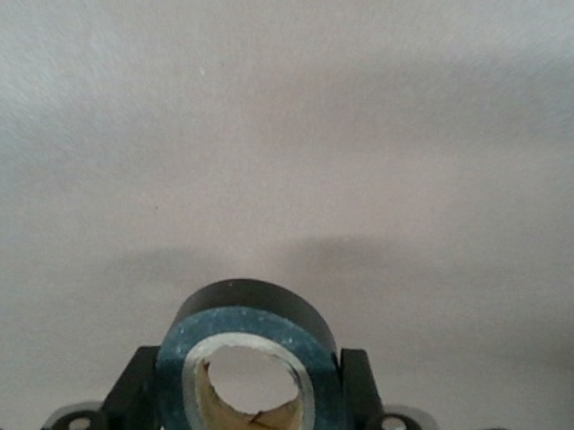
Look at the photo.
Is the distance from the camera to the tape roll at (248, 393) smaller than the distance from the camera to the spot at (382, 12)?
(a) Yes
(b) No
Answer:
b
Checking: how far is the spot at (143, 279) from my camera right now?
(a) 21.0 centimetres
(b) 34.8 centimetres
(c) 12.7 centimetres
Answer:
a
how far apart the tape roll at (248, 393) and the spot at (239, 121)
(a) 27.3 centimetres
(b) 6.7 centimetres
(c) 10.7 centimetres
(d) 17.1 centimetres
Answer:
c
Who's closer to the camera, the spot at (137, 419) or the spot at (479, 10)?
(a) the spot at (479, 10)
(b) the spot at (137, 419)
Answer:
b
